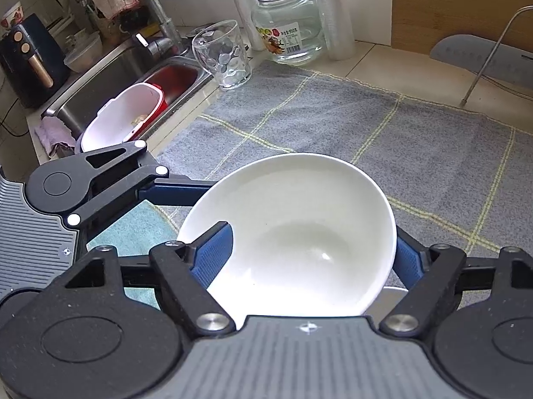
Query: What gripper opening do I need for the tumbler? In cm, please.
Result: ~7.6 cm
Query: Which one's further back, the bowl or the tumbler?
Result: The tumbler
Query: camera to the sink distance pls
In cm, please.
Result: ~92.0 cm
